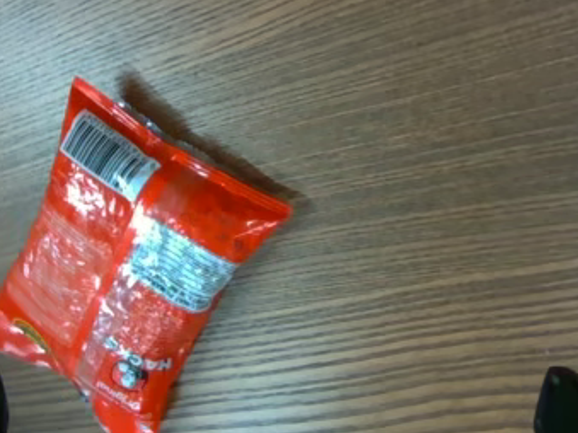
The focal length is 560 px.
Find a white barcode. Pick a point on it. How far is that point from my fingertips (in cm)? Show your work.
Where the fingertips would meet: at (269, 392), depth ≈ 9.5 cm
White barcode: at (103, 154), depth ≈ 23.8 cm
Ahead = object depth - fingertip depth = 23.8 - 9.5 = 14.3 cm
Right of the fingertips ≈ -7.2 cm
Down from the fingertips ≈ -5.0 cm
Total distance = √(ahead² + right² + down²) = √(14.3² + (-7.2)² + (-5.0)²) = 16.8 cm
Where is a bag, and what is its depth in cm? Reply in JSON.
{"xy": [149, 227], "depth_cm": 23.6}
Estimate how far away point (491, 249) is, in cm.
22.4
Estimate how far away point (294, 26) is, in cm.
22.9
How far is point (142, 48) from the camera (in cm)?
25.2
